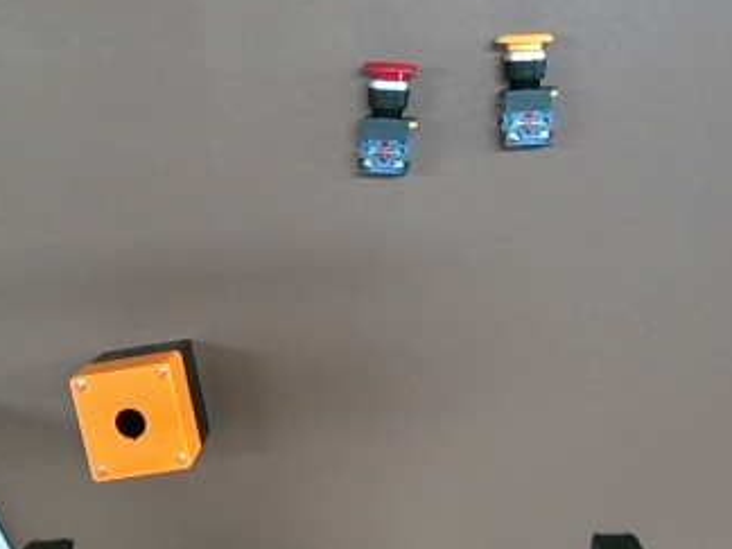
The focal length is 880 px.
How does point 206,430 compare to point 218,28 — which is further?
point 206,430

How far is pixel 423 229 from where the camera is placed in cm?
64.1

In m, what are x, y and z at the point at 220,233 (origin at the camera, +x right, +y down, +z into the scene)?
(-0.107, -0.030, 0.649)

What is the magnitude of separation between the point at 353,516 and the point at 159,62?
0.37 metres

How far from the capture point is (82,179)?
64.7 cm

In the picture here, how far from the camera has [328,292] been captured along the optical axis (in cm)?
65.4

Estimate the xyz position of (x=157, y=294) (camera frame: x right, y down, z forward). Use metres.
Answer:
(-0.156, 0.015, 0.662)

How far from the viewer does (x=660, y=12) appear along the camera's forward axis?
60.0 centimetres

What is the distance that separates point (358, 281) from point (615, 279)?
0.624 feet

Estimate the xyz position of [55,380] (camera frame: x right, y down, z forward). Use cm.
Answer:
(-23.7, 8.1, 67.9)

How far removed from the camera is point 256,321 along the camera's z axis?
26.06 inches

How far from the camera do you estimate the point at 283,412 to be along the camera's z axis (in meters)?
0.68

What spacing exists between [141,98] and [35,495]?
0.32 metres

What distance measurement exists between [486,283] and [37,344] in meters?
0.34

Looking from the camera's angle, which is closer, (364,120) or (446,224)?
(364,120)

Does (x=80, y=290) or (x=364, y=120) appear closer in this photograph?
(x=364, y=120)

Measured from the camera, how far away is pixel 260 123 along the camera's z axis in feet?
2.07

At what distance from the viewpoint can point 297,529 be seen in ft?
2.28

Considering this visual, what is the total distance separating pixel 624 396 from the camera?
2.163 feet

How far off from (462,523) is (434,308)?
0.567ft

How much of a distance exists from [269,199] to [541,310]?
0.710 feet
